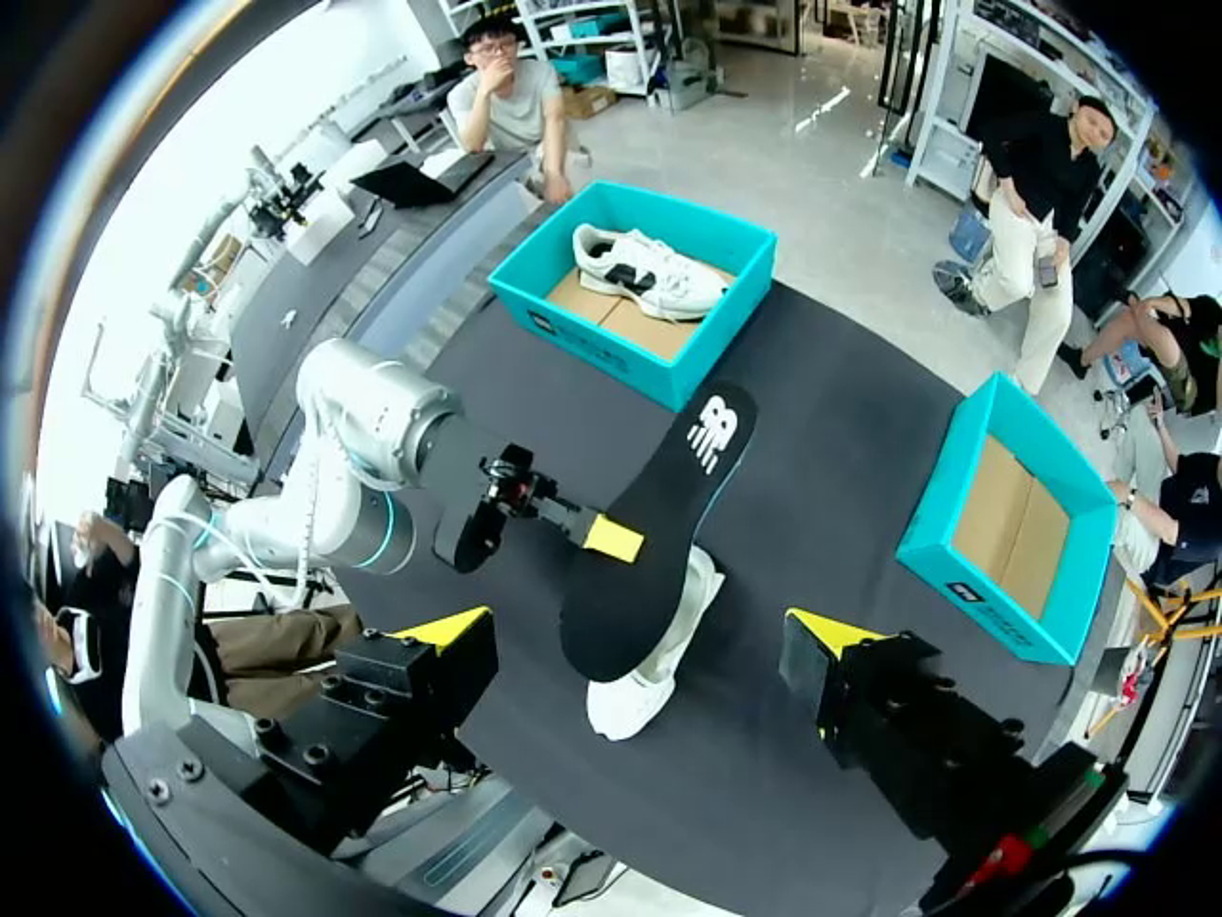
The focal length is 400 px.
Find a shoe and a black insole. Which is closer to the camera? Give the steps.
Shoe: pixel (631, 266), depth: about 60.0 cm
Black insole: pixel (617, 610), depth: about 28.8 cm
Compare the depths: 28.8 < 60.0
Closer to the camera: black insole
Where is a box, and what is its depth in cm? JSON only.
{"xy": [711, 237], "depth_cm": 60.1}
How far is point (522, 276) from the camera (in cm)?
63.2
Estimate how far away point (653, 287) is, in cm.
60.4
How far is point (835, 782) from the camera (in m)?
0.412
